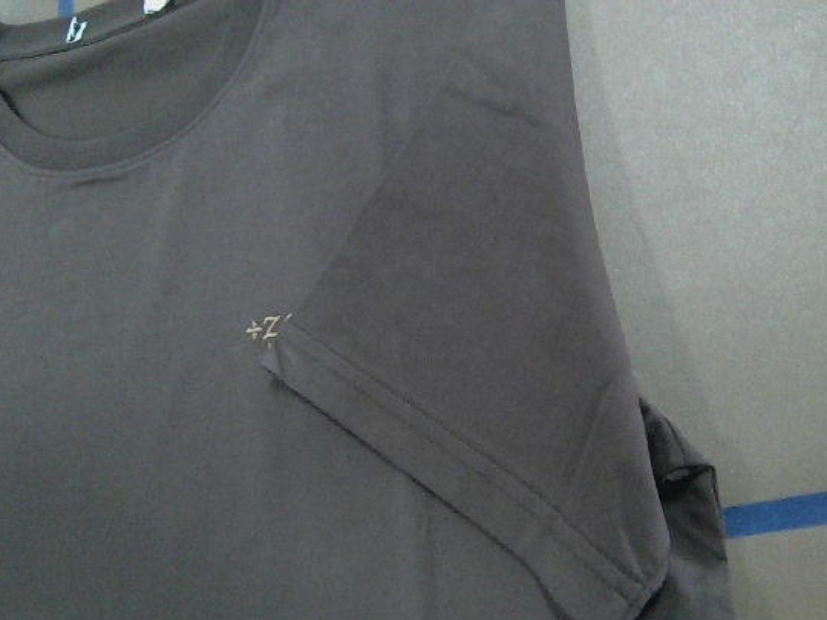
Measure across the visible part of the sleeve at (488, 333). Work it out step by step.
Physical size ~ 14.0 cm
Edge pixels: (275, 375), (615, 308)
Size in pixels = sqrt((615 - 275)**2 + (375 - 308)**2) = 347 px
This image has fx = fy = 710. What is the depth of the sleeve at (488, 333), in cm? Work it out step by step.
Distance = focal length * physical size / size in pixels = 710 * 14.0 / 347 = 28.6 cm
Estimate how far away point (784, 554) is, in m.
0.224
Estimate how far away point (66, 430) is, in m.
0.324
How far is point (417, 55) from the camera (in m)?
0.304
